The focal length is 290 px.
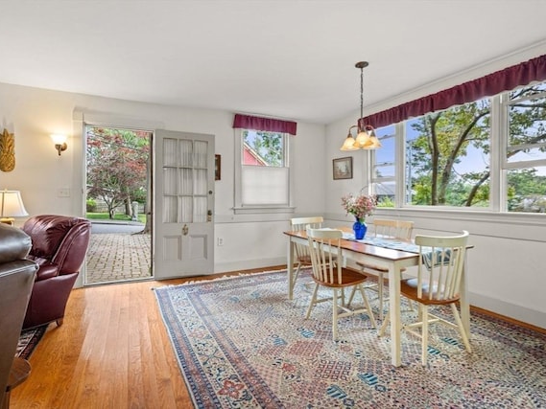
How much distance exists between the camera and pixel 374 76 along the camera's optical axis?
324 centimetres

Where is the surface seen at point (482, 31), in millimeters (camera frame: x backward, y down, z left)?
(-2371, -1390, -1673)

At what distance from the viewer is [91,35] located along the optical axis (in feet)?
7.77

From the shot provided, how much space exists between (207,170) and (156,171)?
2.30 ft

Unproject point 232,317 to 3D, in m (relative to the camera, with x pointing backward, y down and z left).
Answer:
(-2.77, 1.07, 0.38)

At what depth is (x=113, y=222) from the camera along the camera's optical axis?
9.43 meters

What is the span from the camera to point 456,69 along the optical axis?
3069 mm

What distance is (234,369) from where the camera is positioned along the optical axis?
1958 mm

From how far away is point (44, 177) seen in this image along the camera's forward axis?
354 cm

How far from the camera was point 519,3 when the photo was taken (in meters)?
2.04

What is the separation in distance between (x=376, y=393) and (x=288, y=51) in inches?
106

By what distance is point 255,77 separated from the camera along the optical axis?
3222 mm

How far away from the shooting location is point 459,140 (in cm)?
331

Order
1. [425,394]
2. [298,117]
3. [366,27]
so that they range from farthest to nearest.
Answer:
[298,117] > [366,27] > [425,394]

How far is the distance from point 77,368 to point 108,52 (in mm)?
2572

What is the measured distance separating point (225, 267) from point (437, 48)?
3720 mm

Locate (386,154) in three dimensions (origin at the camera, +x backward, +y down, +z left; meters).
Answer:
(-4.18, -0.71, -1.60)

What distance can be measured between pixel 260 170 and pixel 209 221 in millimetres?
1196

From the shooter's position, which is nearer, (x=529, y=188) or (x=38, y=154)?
(x=529, y=188)

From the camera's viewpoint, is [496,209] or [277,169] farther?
[277,169]

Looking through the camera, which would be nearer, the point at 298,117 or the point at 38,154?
the point at 38,154

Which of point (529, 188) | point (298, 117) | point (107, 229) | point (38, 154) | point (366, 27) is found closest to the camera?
point (366, 27)

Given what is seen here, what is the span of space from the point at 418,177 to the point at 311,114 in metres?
1.88
